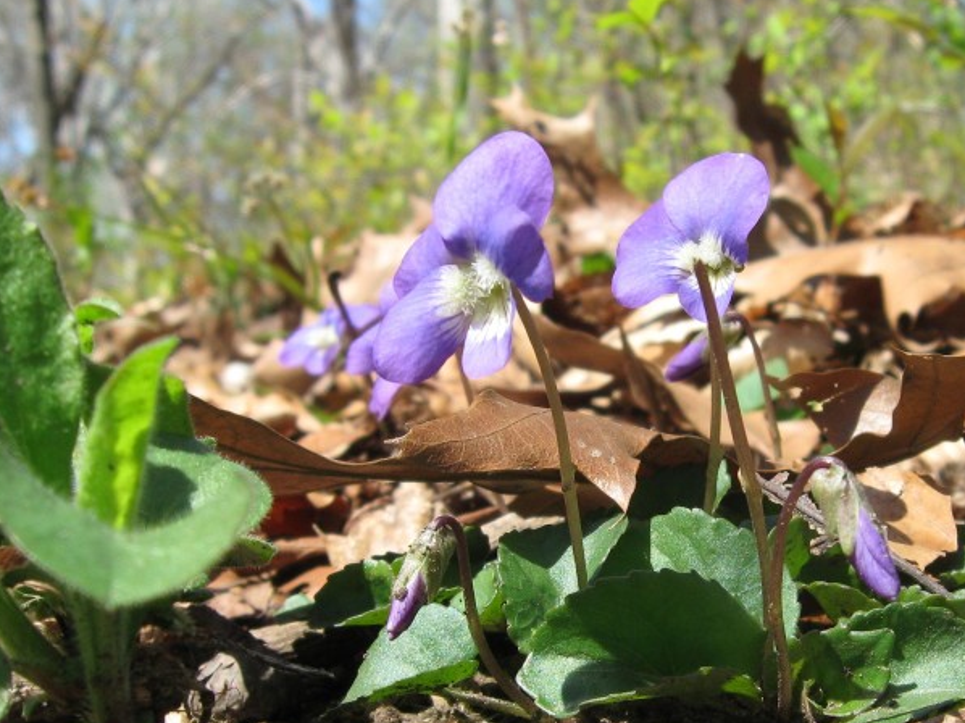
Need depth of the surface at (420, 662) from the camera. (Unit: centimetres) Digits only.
23.7
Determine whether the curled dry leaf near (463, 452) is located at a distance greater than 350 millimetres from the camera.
no
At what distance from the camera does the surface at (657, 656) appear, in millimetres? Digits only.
230
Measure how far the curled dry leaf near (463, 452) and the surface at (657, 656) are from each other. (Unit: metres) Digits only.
0.042
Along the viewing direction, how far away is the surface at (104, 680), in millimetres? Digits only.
201
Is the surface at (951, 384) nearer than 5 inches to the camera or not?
no
